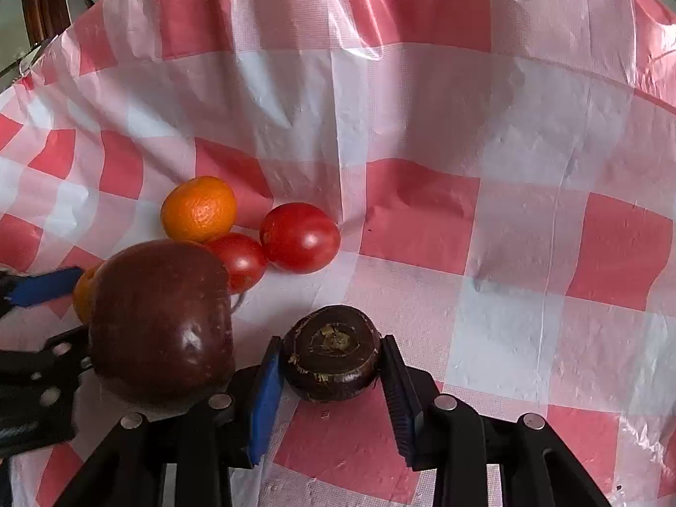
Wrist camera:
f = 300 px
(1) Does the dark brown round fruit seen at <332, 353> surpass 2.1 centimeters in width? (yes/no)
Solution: Yes.
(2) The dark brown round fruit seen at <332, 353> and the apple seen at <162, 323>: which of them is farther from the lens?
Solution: Probably the dark brown round fruit.
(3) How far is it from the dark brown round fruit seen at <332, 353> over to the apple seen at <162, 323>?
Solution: That's roughly 5.9 centimeters.
